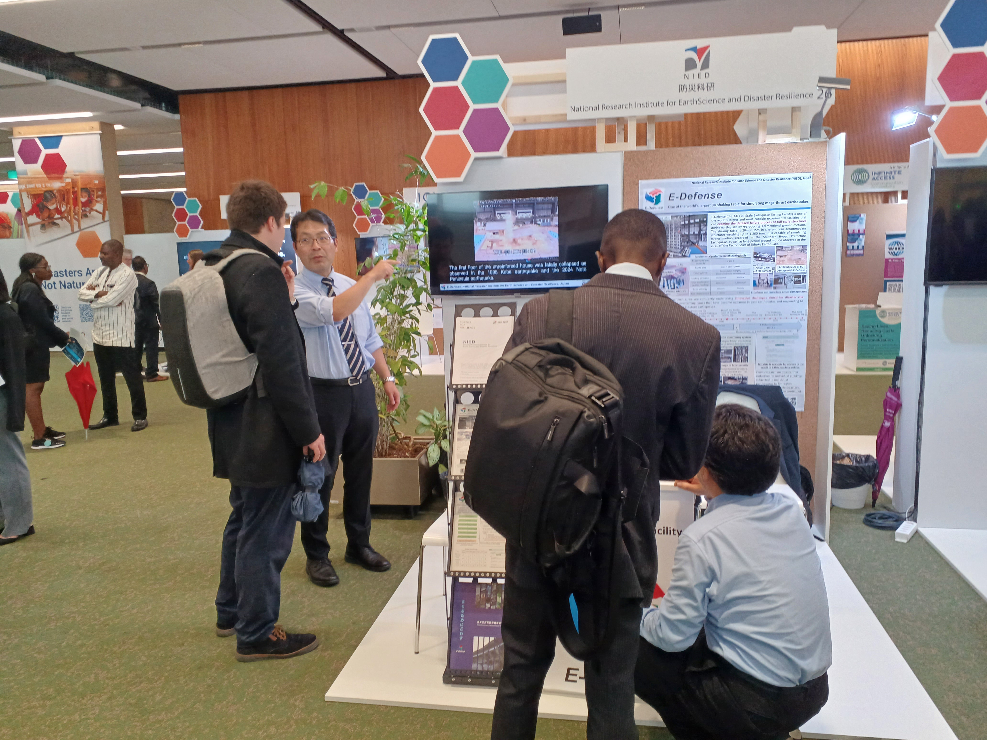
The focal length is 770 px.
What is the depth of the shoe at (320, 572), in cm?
370.1
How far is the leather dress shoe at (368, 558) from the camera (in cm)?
381.1
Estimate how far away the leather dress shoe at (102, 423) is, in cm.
714.6
